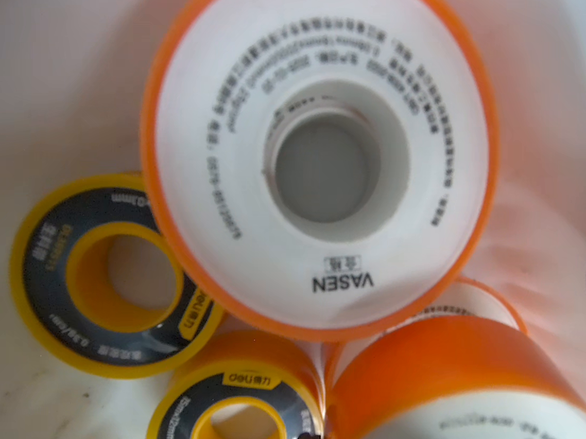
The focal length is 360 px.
* **front-most of the surface at (x=60, y=276), the surface at (x=227, y=144):** The surface at (x=227, y=144)
* **foreground pick, the surface at (x=257, y=212) vs the surface at (x=106, y=417):** The surface at (x=257, y=212)
* **distance from the surface at (x=257, y=212) to the surface at (x=146, y=256):** 5.9 centimeters
* **measured distance the surface at (x=109, y=178) to the surface at (x=227, y=144):** 4.8 centimeters
* **Euclidean distance the surface at (x=60, y=276) to the surface at (x=106, y=417):** 4.9 centimeters
* **distance camera to the surface at (x=109, y=178):** 10.5 centimeters
* **distance from camera to the surface at (x=232, y=9):** 6.7 centimeters
